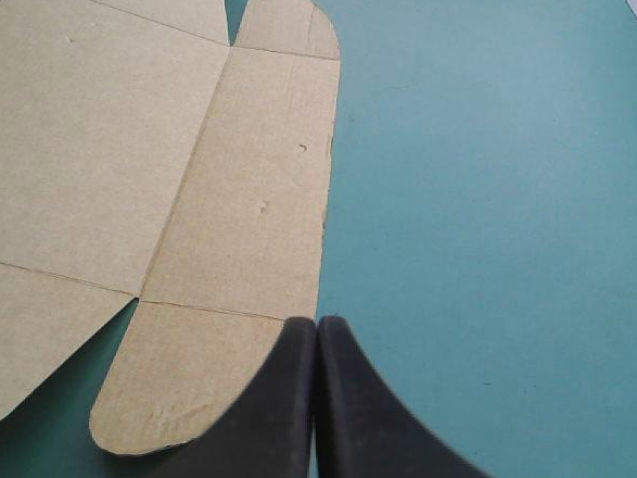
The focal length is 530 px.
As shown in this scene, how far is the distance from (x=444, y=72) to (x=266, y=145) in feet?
0.653

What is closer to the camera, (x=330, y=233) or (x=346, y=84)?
(x=330, y=233)

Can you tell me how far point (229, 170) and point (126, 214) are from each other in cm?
7.7

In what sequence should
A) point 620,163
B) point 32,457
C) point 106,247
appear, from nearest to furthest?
point 32,457
point 106,247
point 620,163

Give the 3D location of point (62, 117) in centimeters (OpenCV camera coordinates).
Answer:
(-17.9, -8.5, 37.2)

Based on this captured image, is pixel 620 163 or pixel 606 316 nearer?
pixel 606 316

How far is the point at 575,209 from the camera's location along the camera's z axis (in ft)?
1.279

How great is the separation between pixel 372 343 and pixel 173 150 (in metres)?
0.192

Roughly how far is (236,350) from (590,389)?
0.192m

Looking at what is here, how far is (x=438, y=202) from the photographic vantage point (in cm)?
37.8

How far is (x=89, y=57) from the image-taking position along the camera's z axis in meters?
0.417

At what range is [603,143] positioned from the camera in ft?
1.460

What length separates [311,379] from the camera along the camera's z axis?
0.097m

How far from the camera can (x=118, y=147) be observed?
1.193 feet

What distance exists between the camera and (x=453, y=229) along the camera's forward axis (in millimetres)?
363

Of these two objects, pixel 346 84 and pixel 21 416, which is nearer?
pixel 21 416

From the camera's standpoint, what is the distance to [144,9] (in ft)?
1.556

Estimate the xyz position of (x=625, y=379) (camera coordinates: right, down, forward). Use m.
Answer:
(0.169, 0.077, 0.306)

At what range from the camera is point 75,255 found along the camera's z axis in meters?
0.306

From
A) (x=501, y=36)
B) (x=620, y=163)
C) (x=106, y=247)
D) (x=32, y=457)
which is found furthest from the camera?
(x=501, y=36)

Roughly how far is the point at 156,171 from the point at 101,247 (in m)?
0.070

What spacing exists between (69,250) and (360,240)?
17.4 centimetres

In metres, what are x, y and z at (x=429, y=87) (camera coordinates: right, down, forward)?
(0.097, -0.134, 0.470)
